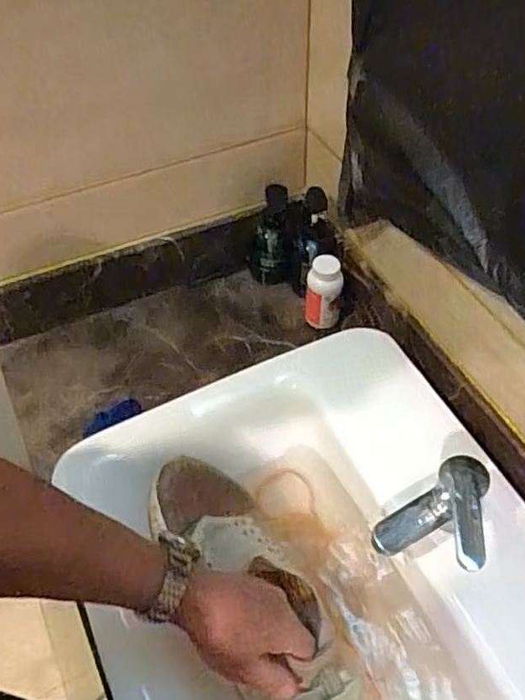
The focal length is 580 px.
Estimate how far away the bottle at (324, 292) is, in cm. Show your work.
Opposite edges: (327, 254), (321, 330)
Physical size ≈ 11.6 cm
Apparent size = √((327 - 321)² + (330 - 254)²) = 76 px
Distance = focal length × physical size / apparent size = 580 × 11.6 / 76 = 88.5 cm
